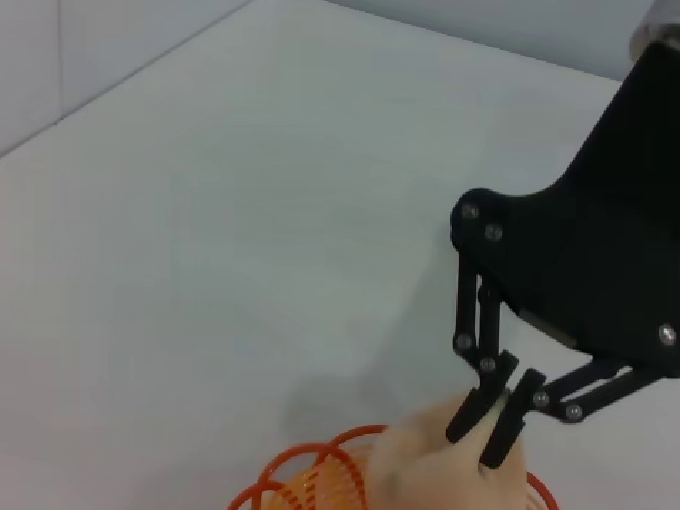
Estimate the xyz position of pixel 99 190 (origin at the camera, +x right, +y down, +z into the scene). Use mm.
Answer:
(-151, -41, 542)

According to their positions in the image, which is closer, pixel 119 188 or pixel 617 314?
pixel 617 314

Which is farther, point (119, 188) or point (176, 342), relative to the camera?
point (119, 188)

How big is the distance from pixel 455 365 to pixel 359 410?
6.8 centimetres

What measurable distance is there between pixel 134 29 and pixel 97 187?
0.563 ft

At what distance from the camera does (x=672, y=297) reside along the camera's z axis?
274 mm

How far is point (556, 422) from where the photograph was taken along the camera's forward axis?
1.461 ft

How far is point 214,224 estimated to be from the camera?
535 mm

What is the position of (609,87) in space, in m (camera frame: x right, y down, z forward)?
(0.251, -0.157, 0.822)

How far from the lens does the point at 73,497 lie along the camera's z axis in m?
0.36

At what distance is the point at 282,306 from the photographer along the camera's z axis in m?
0.48

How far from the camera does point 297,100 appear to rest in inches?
27.26

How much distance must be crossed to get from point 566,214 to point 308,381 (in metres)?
0.20

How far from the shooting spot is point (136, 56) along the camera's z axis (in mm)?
674

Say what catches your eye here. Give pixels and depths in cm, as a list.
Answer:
- pastry [445,497]: 29.7 cm

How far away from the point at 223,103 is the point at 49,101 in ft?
0.44

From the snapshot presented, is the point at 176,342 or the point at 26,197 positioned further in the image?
the point at 26,197

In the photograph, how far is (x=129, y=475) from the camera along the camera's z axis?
37.2 cm
